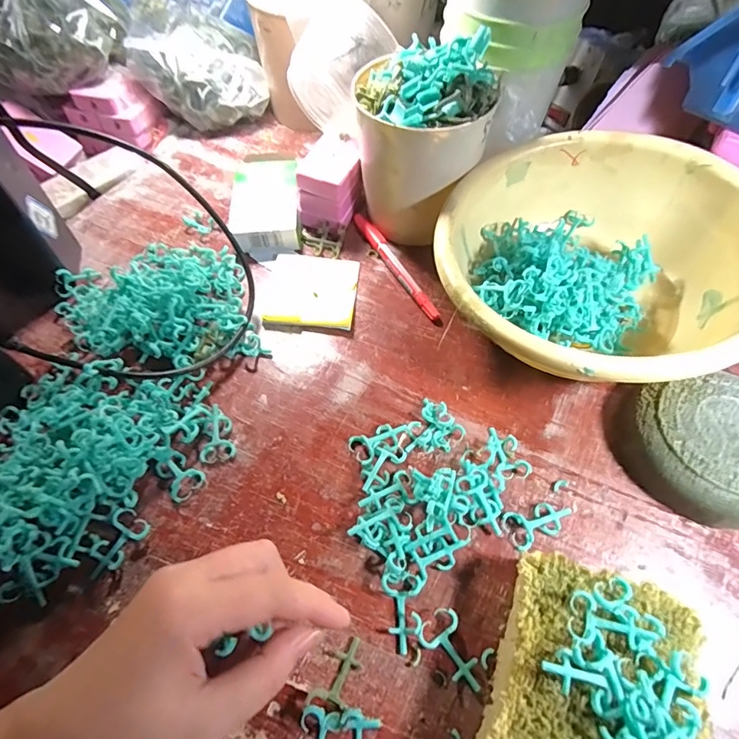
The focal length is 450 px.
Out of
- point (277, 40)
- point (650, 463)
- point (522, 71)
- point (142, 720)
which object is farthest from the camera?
point (277, 40)

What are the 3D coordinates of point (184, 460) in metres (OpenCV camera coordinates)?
(-0.127, 0.062, 0.310)

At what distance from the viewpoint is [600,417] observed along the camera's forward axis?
1.094ft

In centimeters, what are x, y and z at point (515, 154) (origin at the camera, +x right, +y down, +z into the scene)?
(11.9, -17.6, 36.8)

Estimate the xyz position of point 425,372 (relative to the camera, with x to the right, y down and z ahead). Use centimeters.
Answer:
(4.4, 0.2, 35.3)

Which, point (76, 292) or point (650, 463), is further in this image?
point (76, 292)

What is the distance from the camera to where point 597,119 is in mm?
387

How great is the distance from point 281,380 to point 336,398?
0.046 m

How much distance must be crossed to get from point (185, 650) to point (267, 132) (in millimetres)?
517

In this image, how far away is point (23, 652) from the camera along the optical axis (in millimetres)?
251

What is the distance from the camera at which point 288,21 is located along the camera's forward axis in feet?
1.364

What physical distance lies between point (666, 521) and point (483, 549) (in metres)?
0.123

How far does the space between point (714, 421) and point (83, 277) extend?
49.2 centimetres

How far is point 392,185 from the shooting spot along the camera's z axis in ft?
1.241

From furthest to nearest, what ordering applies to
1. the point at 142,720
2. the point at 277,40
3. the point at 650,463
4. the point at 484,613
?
the point at 277,40 → the point at 650,463 → the point at 484,613 → the point at 142,720

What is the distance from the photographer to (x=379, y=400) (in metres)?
0.339

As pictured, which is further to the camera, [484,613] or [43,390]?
[43,390]

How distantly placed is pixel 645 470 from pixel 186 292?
14.01 inches

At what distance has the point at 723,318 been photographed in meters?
0.324

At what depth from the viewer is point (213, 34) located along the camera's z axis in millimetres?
476

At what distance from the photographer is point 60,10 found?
42.8 cm

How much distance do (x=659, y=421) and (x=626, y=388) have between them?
49mm

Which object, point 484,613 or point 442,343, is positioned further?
point 442,343
